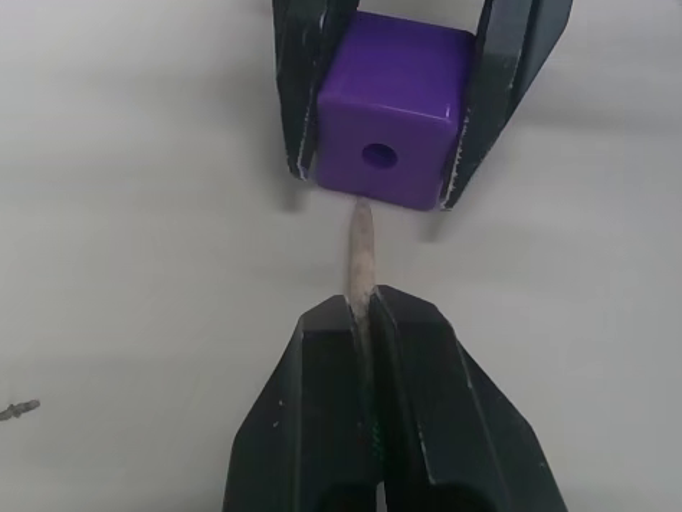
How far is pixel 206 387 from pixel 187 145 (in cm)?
6.2

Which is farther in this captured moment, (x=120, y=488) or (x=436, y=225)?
(x=436, y=225)

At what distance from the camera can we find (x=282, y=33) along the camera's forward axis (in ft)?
0.359

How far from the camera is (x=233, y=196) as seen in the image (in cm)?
12.8

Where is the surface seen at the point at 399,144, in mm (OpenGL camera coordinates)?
(11, 22, -112)

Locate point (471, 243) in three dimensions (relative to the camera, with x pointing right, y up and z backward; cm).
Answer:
(2.8, 0.3, -12.3)

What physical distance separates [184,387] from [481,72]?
7.8 cm

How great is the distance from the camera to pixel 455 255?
121 millimetres

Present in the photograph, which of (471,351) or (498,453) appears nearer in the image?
(498,453)

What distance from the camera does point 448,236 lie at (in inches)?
4.90

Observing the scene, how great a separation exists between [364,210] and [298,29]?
1.59 inches

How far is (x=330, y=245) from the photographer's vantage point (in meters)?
0.120

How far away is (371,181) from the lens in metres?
0.124

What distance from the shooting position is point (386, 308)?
0.086 metres

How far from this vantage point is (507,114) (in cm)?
10.7

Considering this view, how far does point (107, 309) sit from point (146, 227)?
21 millimetres

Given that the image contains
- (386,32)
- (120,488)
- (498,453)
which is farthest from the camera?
(386,32)

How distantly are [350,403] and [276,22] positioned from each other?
0.079m

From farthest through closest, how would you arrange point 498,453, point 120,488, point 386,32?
point 386,32 > point 120,488 > point 498,453

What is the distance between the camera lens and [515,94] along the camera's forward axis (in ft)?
0.349

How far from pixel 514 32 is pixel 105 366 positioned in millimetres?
97

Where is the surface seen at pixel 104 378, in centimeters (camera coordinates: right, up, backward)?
(-4.4, -2.3, -10.2)

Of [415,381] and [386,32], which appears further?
[386,32]
